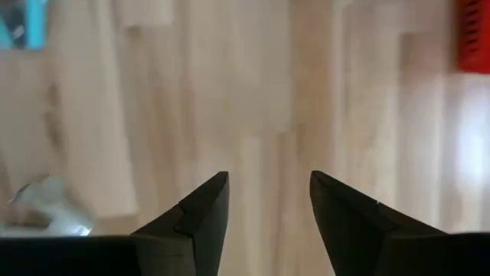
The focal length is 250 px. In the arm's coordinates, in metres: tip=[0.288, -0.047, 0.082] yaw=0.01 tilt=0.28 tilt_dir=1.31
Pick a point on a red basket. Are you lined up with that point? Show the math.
Red basket: at (475, 18)
Going straight down, the gripper lands at: (253, 150)
Offset right in the picture ≈ 0.171 m
Offset up in the picture ≈ 0.105 m
Picture right, in the arm's axes = (cos(yaw), sin(yaw)) = (cos(0.01), sin(0.01)) = (1.000, 0.010)
Picture up, in the arm's axes = (-sin(yaw), cos(yaw)) = (-0.010, 1.000)
Move = offset right × picture right + offset up × picture up = 0.171 × (1.000, 0.010) + 0.105 × (-0.010, 1.000) = (0.170, 0.107) m
Target = tip + move = (0.288, -0.047) + (0.170, 0.107) = (0.458, 0.060) m
Distance to move = √(0.170² + 0.107²) = 0.201 m
Lined up (within 0.02 m)? 0.201 ≥ 0.02, so no
